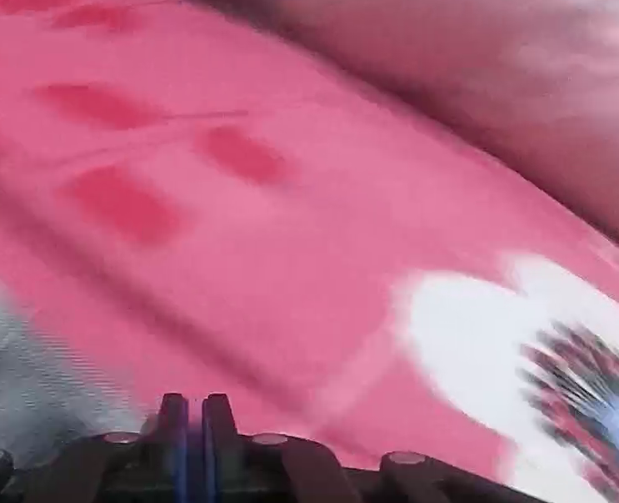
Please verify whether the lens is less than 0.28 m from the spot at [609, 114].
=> no
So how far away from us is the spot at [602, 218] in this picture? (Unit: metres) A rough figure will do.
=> 0.43 m
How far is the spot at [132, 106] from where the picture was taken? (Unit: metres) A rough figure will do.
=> 0.27 m
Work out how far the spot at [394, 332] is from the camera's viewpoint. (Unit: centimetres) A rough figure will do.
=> 23 cm
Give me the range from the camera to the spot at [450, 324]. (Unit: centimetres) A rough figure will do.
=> 25 cm
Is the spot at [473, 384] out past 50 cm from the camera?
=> no
